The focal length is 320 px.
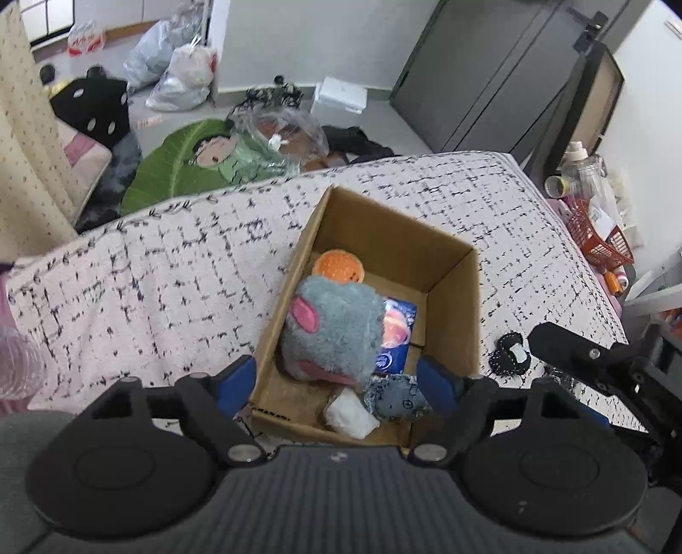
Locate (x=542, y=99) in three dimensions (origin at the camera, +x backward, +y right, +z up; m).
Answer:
(-0.828, 0.744, 0.672)

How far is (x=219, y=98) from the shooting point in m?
1.031

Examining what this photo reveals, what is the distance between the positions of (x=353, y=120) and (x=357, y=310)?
3.675ft

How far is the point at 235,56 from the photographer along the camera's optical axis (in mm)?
909

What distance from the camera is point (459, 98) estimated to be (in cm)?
113.3

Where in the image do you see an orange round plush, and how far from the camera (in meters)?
(339, 266), 0.295 meters

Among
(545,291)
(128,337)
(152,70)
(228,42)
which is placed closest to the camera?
(128,337)

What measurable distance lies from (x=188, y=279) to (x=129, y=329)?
0.075 meters

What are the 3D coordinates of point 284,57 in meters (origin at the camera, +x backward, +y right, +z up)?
(-1.008, -0.211, 0.897)

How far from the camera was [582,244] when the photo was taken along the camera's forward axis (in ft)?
1.770

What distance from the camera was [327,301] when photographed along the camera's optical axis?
0.209 m

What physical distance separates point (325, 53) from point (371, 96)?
15.40 inches

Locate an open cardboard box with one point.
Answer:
[452,298]

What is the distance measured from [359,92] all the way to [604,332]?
122.2cm

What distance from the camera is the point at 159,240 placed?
0.281 m

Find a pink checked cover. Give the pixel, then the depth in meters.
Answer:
(170,272), 0.272 meters

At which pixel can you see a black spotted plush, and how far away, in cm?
(96, 104), 63.3 cm

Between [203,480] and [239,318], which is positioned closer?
[203,480]

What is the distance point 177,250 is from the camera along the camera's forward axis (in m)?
0.286

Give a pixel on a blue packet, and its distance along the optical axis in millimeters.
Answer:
[396,336], 285 millimeters

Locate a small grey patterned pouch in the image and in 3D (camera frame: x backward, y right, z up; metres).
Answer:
(394, 398), at (-0.234, 0.044, -0.089)

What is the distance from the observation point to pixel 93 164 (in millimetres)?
640
